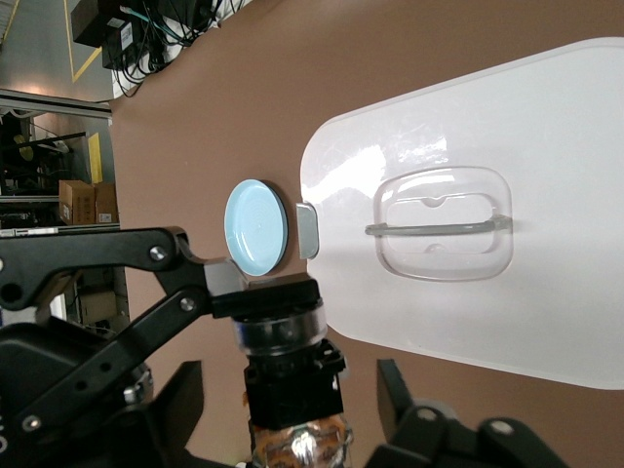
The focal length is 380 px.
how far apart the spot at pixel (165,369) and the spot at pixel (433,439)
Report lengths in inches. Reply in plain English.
distance from the spot at pixel (165,369) to the spot at pixel (433,439) is roughly 46.3 inches
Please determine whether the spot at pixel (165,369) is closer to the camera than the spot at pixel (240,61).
No.
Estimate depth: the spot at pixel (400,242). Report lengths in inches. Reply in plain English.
The spot at pixel (400,242) appears at a camera distance of 14.2 inches.
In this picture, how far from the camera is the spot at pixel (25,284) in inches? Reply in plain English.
From where the picture was taken, the spot at pixel (25,284) is about 4.2 inches away.
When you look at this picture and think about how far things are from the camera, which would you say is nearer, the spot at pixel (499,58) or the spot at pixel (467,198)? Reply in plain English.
Of the spot at pixel (467,198) and the spot at pixel (499,58), the one nearer the lens is the spot at pixel (467,198).
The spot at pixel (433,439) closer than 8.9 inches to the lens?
Yes.
